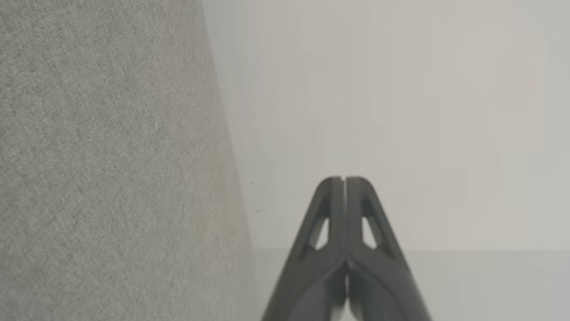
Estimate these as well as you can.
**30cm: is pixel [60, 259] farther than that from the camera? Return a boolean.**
false

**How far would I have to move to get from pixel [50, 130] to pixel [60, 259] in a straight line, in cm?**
roughly 5.2cm

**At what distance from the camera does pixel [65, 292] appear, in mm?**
roughly 195mm

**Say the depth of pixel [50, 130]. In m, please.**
roughly 0.182m

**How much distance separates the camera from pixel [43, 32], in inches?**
roughly 6.9in

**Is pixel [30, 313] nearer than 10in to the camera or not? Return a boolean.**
true

